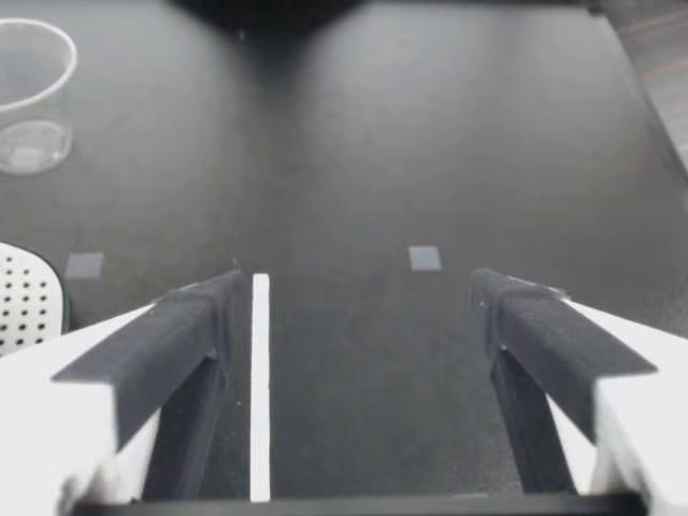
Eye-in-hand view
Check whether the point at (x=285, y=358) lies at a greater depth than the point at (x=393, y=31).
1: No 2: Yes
1
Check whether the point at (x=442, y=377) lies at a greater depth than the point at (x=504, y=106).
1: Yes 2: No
2
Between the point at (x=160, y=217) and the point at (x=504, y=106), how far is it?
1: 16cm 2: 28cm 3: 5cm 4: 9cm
2
